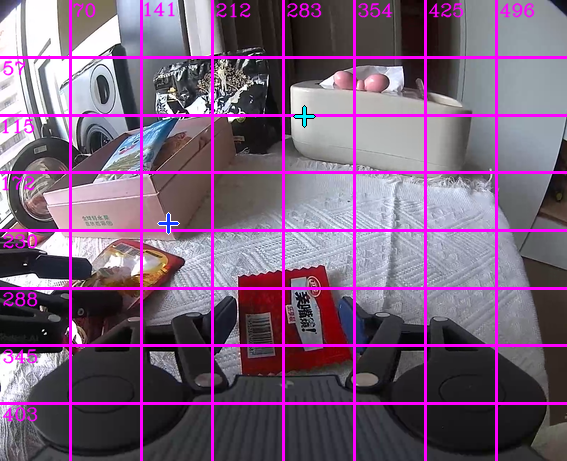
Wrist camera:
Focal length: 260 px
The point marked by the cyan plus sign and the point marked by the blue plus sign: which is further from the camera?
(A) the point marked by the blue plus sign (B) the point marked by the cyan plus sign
(B) the point marked by the cyan plus sign
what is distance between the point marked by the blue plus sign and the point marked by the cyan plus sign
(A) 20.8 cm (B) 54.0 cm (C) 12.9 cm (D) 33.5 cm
(A) 20.8 cm
